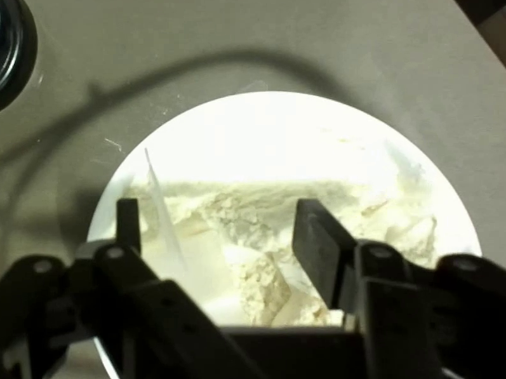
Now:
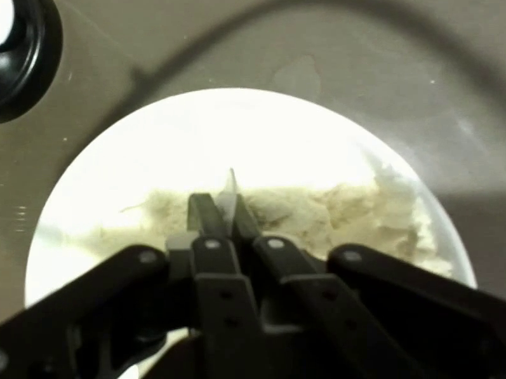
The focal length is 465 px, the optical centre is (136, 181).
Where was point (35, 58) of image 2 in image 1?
[13, 62]
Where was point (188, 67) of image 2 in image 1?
[158, 82]
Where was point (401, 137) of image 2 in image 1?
hidden
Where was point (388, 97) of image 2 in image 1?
hidden
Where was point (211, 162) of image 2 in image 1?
[192, 176]
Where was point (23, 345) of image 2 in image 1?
on the gripper
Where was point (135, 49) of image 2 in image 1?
[109, 60]
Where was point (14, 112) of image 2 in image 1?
out of view
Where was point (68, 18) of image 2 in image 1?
[43, 24]
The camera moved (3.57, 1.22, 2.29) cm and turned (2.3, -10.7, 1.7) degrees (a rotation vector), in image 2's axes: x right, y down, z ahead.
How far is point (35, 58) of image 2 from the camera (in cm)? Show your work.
In image 1: (13, 62)
Lens distortion: small
Corrected for the turn = (13, 62) rotated by (-2.3, 10.7, -1.7) degrees = (100, 87)
Parallax in x = 100 − 35 = 65 px
Pixels from centre = 100 − 136 = -36 px
Depth = (focal length × move right − pixels from centre × move ahead) / parallax = (465 × 3.57 − (-36) × 2.29) / 65 = (1660.05 − (-82.44)) / 65 = 1742.49 / 65 = 26.8 cm
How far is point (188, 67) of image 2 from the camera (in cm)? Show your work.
In image 1: (158, 82)
Lens distortion: small
Corrected for the turn = (158, 82) rotated by (-2.3, 10.7, -1.7) degrees = (244, 97)
Parallax in x = 244 − 188 = 56 px
Pixels from centre = 244 − 136 = 108 px
Depth = (focal length × move right − pixels from centre × move ahead) / parallax = (465 × 3.57 − 108 × 2.29) / 56 = (1660.05 − 247.32) / 56 = 1412.73 / 56 = 25.2 cm
